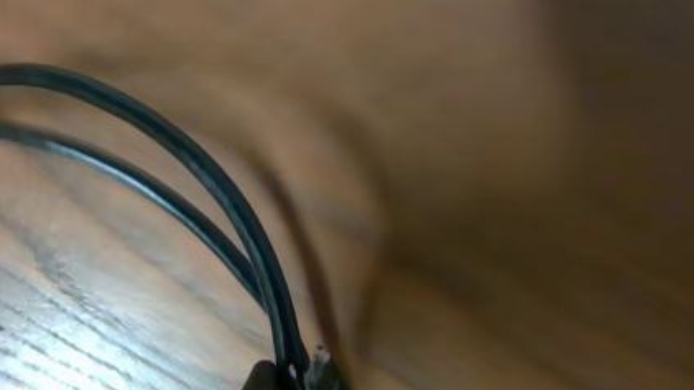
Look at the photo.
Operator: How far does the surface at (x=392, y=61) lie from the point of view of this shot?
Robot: Depth: 0.15 m.
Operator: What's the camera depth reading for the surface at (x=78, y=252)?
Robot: Roughly 0.14 m.
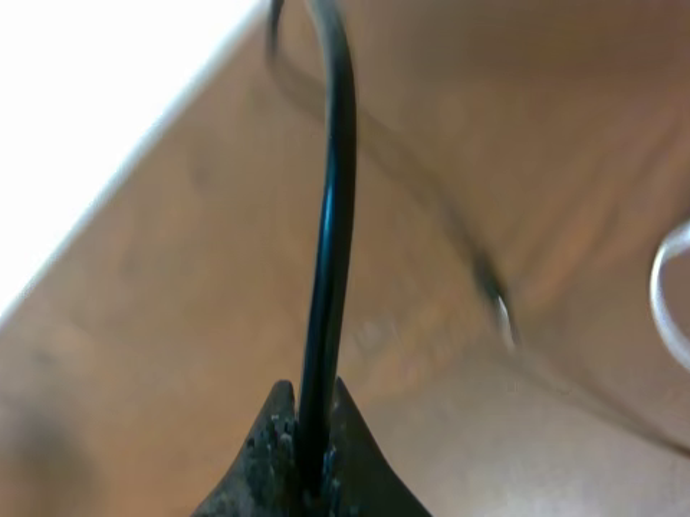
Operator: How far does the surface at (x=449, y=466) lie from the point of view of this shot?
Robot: Depth: 0.31 m.
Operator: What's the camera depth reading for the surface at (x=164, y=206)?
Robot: Roughly 0.45 m.
